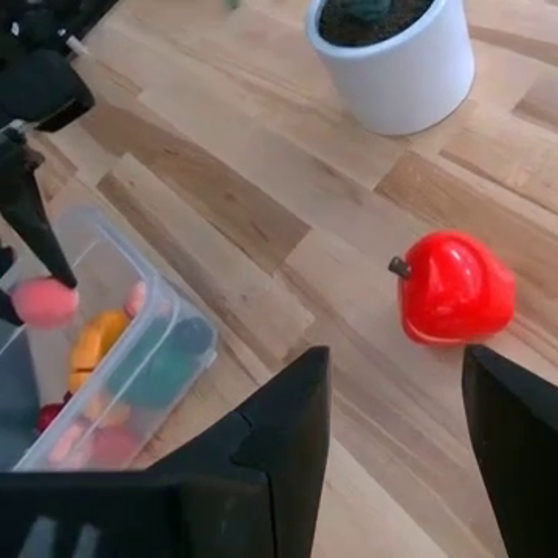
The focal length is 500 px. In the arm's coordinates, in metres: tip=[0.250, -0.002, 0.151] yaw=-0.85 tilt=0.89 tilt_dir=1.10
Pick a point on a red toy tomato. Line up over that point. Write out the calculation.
Red toy tomato: pixel (458, 281)
Where the gripper would land: (515, 452)
Error right in the picture ~ -0.010 m
Error up in the picture ~ 0.072 m
Picture right, in the arm's axes = (cos(yaw), sin(yaw)) = (cos(-0.85), sin(-0.85)) = (0.660, -0.751)
Picture up, in the arm's axes = (-sin(yaw), cos(yaw)) = (0.751, 0.660)
Move = error right * picture right + error up * picture up = -0.010 * (0.660, -0.751) + 0.072 * (0.751, 0.660) = (0.047, 0.055) m
Target = tip + move = (0.250, -0.002) + (0.047, 0.055) = (0.297, 0.053) m
Distance to move = sqrt(0.047**2 + 0.055**2) = 0.072 m
Lined up before moving (within 0.02 m)? 0.072 >= 0.02, so no
